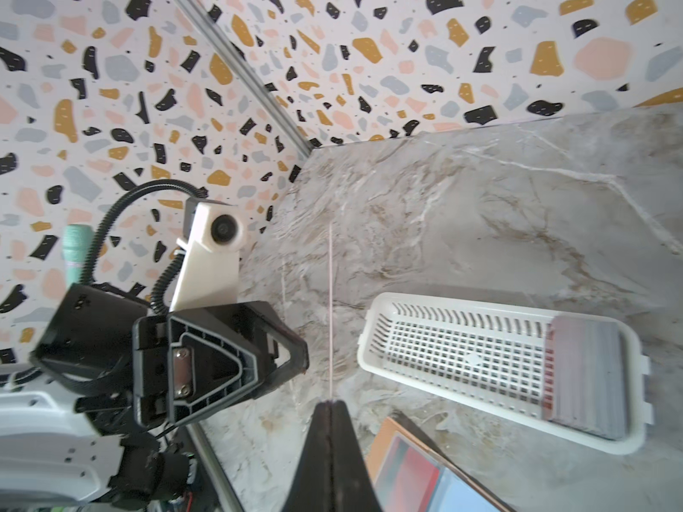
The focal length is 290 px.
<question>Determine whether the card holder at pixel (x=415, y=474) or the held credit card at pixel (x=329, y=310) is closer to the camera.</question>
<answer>The card holder</answer>
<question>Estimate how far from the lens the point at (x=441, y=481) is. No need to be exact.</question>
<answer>30cm</answer>
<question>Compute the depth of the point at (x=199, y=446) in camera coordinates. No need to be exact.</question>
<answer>52cm</answer>
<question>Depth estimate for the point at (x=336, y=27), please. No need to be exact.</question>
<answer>54cm</answer>
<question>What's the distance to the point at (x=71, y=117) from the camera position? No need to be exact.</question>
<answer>56cm</answer>
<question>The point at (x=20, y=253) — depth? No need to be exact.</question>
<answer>54cm</answer>
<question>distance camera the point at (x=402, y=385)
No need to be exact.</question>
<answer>38cm</answer>
